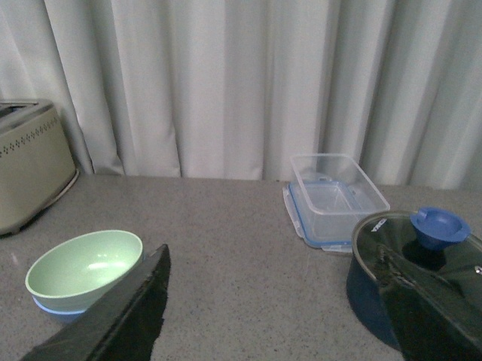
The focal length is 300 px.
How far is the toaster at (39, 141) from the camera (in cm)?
59.2
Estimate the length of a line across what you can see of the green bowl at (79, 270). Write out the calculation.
Actual size ≈ 13.0 cm
Edge pixels: (40, 303), (124, 231)
Size in the image = sqrt((124 - 40)^2 + (303 - 231)^2) = 111 px
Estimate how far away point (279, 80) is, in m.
0.584
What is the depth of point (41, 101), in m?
0.590
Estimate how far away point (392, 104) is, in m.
0.610
